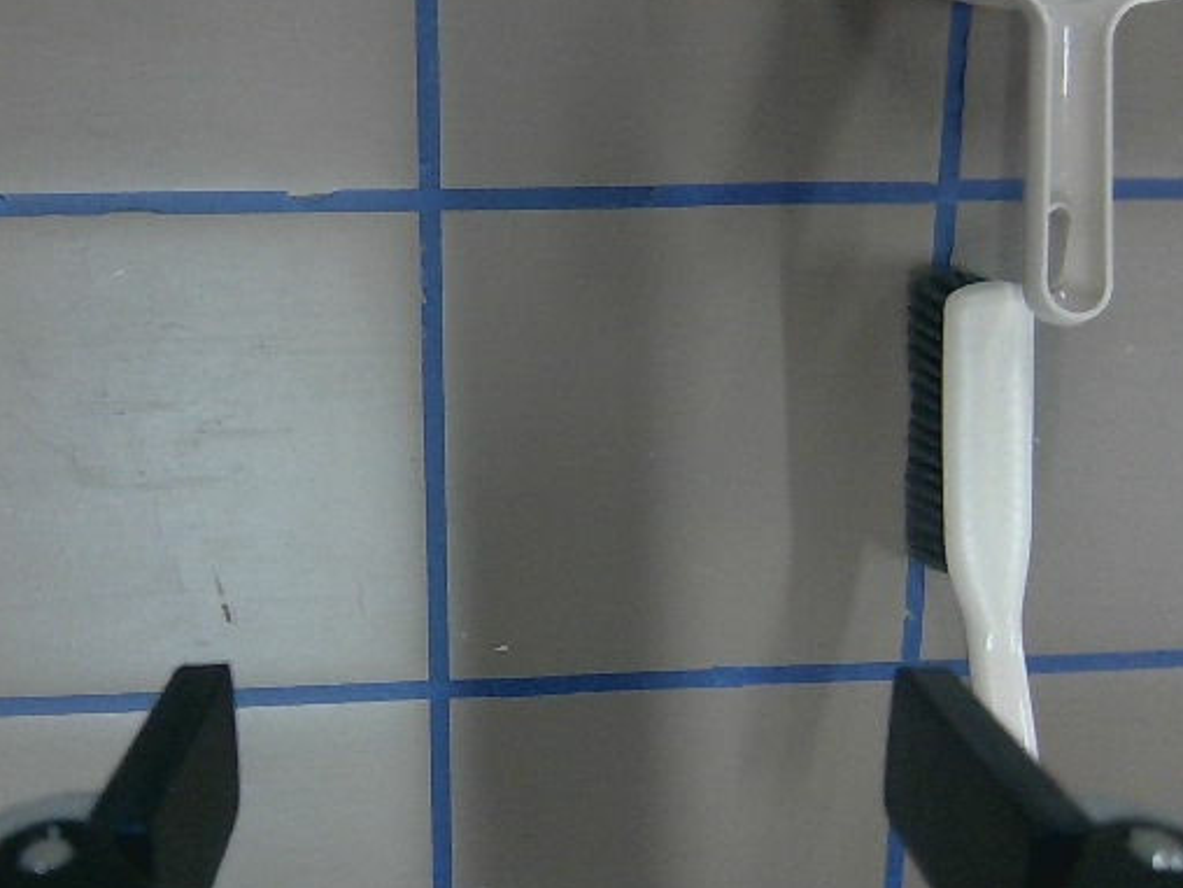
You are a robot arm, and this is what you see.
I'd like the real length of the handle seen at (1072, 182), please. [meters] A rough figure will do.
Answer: about 0.13 meters
